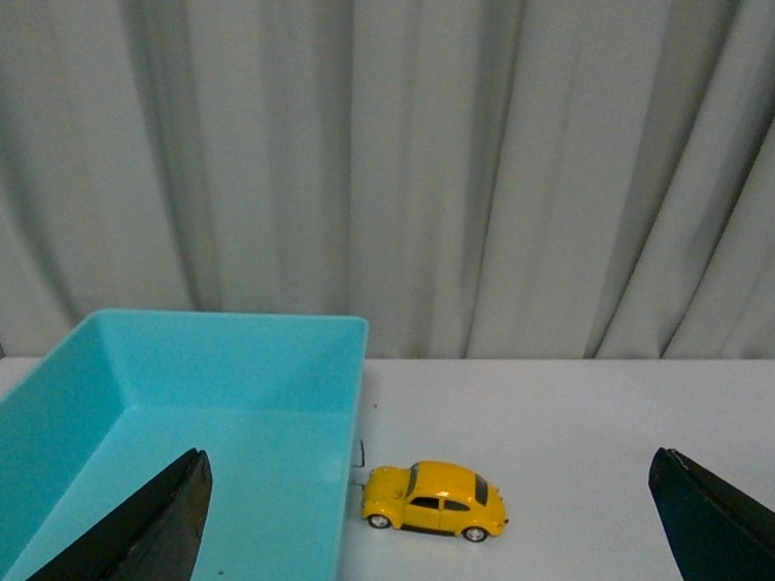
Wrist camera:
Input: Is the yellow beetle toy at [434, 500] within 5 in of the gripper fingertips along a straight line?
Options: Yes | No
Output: No
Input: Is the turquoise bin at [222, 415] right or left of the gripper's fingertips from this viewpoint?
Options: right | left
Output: left
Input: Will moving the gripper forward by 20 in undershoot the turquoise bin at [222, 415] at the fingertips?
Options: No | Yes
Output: No
